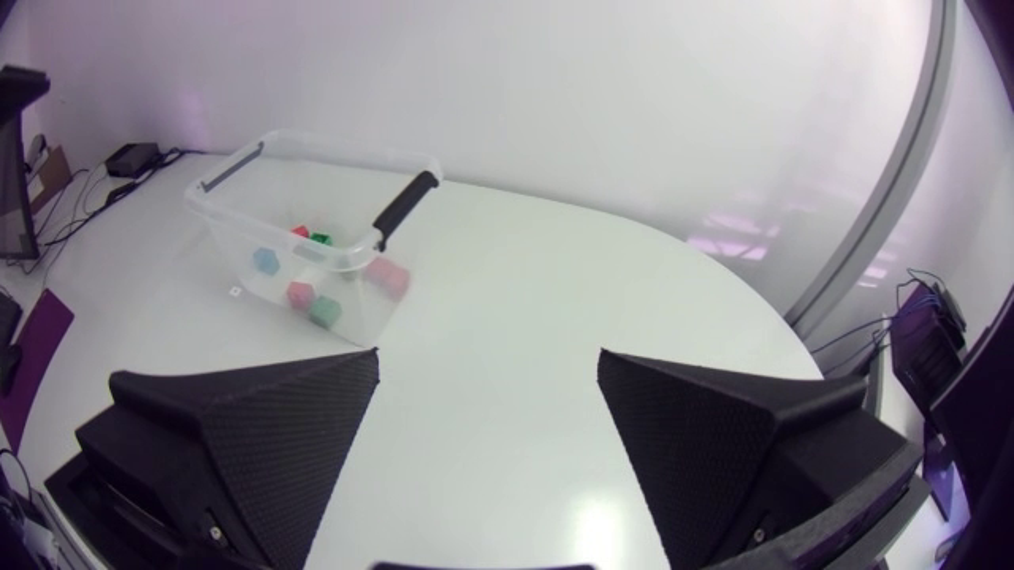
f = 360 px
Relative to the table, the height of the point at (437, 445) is zero centimetres.
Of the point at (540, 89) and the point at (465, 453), the point at (465, 453) is lower.
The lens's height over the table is thirty-seven centimetres.
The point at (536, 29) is thirty-two centimetres above the table.
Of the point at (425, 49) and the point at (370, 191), the point at (370, 191) is lower.
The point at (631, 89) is twenty-five centimetres above the table.
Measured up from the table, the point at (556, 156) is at nine centimetres.
